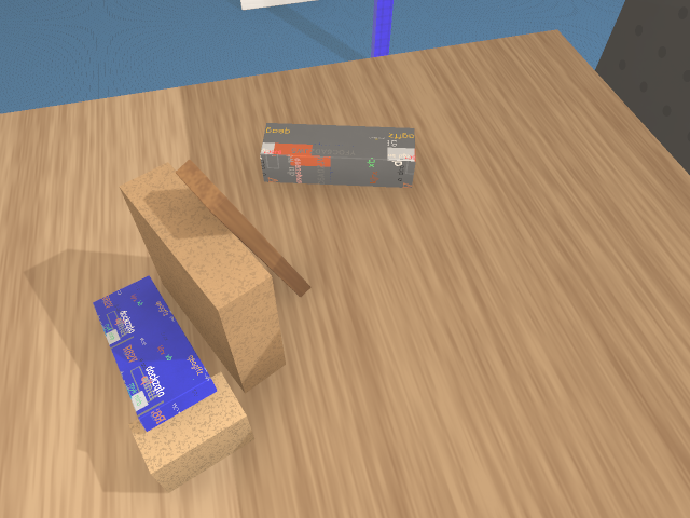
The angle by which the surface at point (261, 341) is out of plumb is 0°.
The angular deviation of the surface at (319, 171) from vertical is 0°.
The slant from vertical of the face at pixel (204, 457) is 0°.
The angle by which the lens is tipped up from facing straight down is 37°.
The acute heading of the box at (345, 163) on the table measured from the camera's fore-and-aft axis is 89°.
